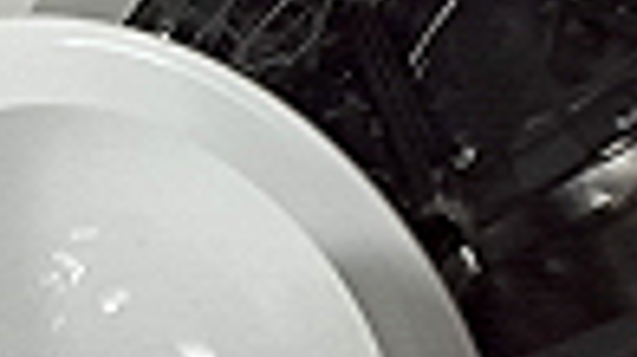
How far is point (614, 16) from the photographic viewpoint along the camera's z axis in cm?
66.6

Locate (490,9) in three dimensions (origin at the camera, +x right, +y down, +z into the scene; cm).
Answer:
(24.8, -24.5, 83.9)

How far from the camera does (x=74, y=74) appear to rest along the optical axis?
0.515 ft

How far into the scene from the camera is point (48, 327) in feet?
0.622

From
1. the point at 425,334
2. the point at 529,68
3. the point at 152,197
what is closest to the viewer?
the point at 425,334

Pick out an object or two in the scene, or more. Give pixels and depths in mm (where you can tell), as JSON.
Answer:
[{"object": "bowl", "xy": [100, 275], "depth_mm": 189}, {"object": "wire rack", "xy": [302, 3]}]

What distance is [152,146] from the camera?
16.6 centimetres

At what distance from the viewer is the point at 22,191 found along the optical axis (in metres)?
0.181

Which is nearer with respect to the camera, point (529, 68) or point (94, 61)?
point (94, 61)

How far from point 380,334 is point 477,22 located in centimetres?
78.5

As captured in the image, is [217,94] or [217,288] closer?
[217,94]

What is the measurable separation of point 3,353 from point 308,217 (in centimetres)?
11.3

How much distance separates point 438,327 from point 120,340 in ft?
0.345

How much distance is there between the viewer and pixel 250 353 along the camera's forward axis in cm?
18.1

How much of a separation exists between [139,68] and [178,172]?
1.29 inches

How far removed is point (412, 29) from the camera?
3.115ft

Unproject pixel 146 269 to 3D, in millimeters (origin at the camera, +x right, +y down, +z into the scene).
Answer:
(-54, 29, 186)

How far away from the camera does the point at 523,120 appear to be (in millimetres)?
766
